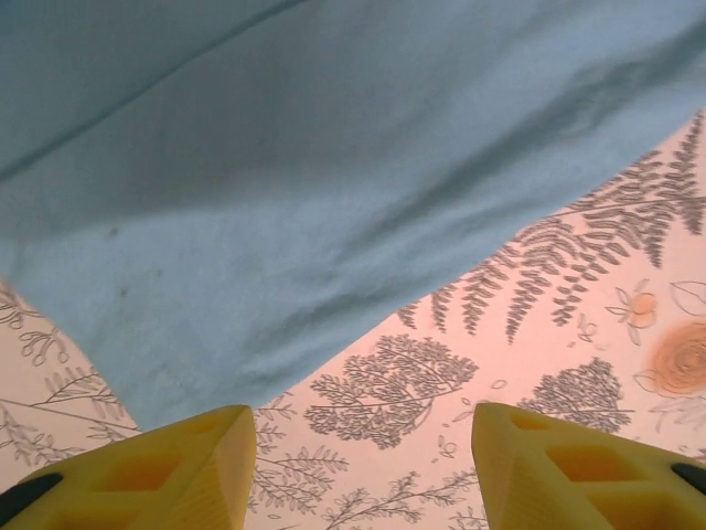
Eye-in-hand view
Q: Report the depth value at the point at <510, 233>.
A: 16.4 centimeters
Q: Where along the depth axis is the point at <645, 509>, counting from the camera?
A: 5.8 centimeters
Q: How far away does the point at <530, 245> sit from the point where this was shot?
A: 16.7 centimeters
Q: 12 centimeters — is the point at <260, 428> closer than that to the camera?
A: no
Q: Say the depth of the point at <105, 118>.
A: 13.7 centimeters
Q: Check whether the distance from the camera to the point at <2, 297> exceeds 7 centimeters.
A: yes
